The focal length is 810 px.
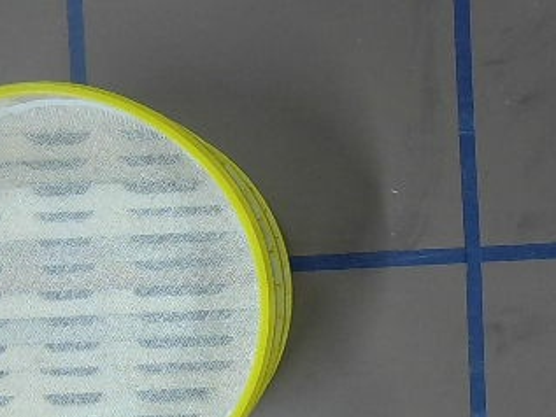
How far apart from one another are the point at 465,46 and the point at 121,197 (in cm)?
23.0

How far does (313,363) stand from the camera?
511 millimetres

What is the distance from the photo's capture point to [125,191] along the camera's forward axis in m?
0.44

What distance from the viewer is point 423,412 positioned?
50.3cm

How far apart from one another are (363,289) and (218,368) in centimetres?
12.2

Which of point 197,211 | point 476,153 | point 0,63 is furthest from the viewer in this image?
point 0,63

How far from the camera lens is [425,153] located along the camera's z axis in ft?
1.66

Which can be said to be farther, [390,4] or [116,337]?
[390,4]

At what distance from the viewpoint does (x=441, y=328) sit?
0.50 metres

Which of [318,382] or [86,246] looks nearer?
[86,246]

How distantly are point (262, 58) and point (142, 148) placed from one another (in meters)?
0.12

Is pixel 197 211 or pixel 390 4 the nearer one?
pixel 197 211

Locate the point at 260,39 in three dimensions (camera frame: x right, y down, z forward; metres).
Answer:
(-0.010, -0.105, 0.519)

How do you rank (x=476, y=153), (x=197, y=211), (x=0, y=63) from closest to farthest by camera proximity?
1. (x=197, y=211)
2. (x=476, y=153)
3. (x=0, y=63)

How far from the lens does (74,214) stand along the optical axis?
1.448 feet

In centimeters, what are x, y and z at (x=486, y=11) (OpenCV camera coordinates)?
(13.0, -12.2, 50.3)

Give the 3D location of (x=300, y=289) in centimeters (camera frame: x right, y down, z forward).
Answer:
(1.4, 5.2, 51.3)

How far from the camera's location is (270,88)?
0.52 meters

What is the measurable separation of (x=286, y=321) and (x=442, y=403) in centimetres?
11.7

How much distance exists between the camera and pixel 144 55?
0.53 meters

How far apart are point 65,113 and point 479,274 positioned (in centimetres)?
26.0

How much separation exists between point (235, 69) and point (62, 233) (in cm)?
15.5

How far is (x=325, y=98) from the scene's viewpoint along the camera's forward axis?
514 mm
